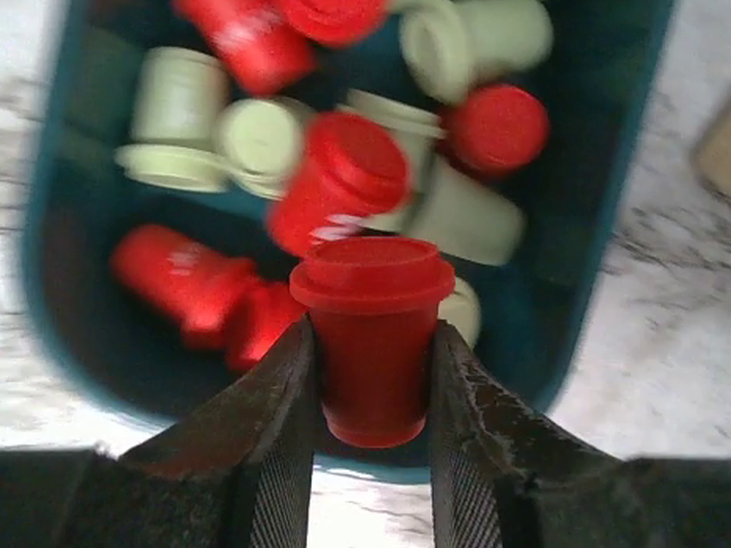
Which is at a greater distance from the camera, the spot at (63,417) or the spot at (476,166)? spot at (63,417)
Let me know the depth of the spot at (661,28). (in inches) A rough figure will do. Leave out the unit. 7
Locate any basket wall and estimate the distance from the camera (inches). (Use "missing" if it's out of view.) (49,201), 7 inches
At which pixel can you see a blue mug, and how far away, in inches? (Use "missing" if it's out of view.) missing
